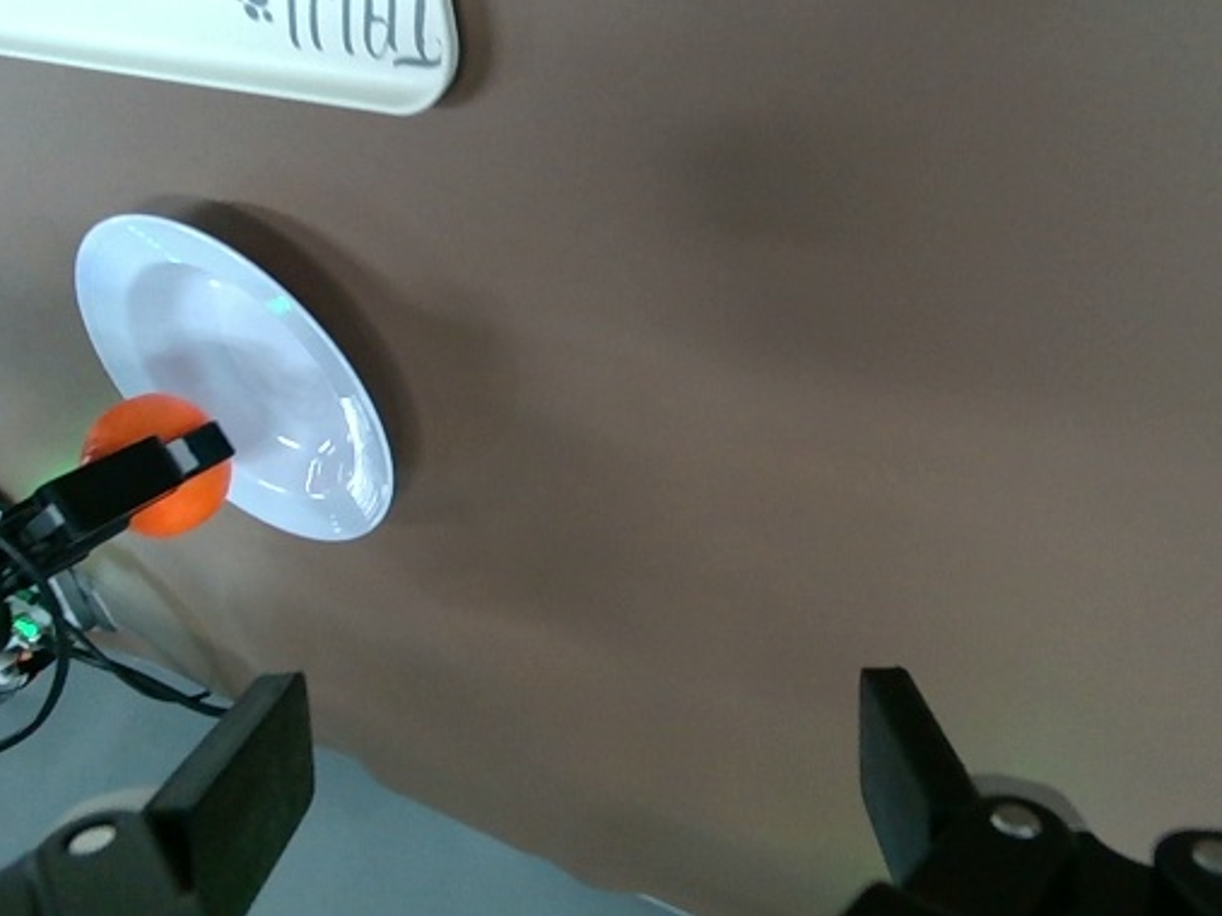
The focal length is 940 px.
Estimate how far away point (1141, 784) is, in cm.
42.0
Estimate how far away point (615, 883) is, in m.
0.761
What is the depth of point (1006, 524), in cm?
37.1
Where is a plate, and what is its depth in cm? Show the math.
Location: (186, 316)
Opposite edges: (92, 230), (382, 519)
Apparent size = sqrt((382 - 92)^2 + (519 - 230)^2) = 409 px
Physical size ≈ 21.5 cm
Distance from the camera = focal length * physical size / apparent size = 940 * 21.5 / 409 = 49.4 cm
